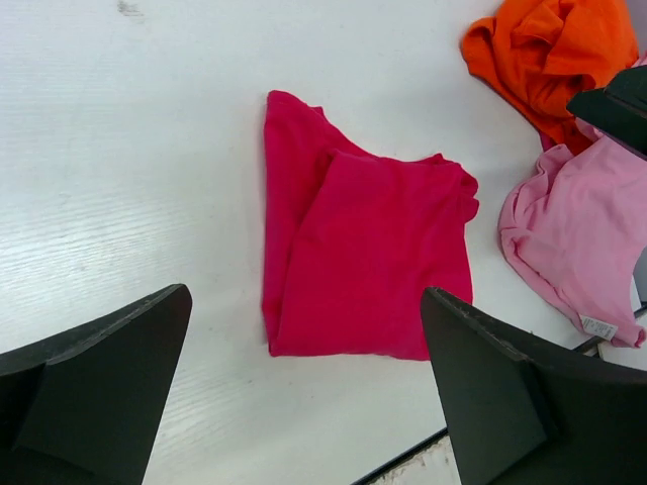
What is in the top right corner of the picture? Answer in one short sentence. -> It is a crumpled orange piece of fabric.
Under 40 cm from the camera, the pale pink shirt at <576, 238>? -> no
camera distance: the point at <244, 245> less than the point at <601, 230>? -> yes
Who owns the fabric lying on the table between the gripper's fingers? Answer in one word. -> Unknown
Camera-to-point at <368, 357> range? -> Depth: 37.2 cm.
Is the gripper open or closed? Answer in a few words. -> It is open.
